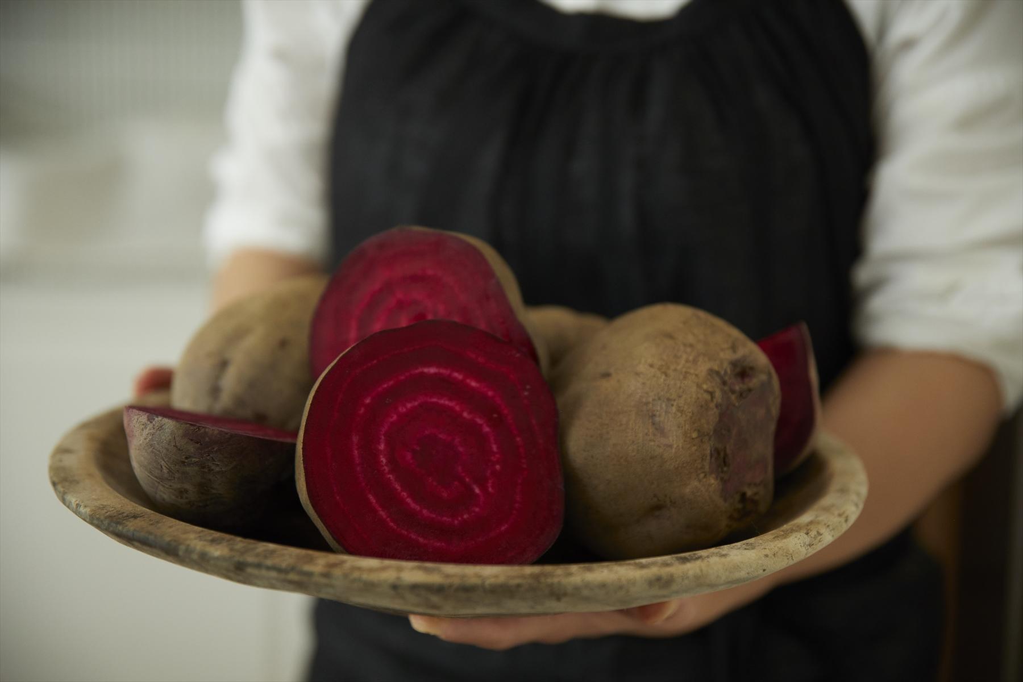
(1) Please tell me the depth of the spot at pixel (678, 433) as seen from the camera.
Solution: 578 mm
(2) How far does the rustic wooden bowl at (448, 586) lie from the point of view of this shot?
Solution: 490 mm
(3) How far apart are the sliced beet half at (433, 449) and the rustic wooden bowl at (448, 586) in real space, point to point?
Solution: 86 mm
(4) In this picture, how far from the camera is the sliced beet half at (433, 449)?
Solution: 562 mm
(5) From this vantage point, how far off is the spot at pixel (393, 379)?
Solution: 562 mm
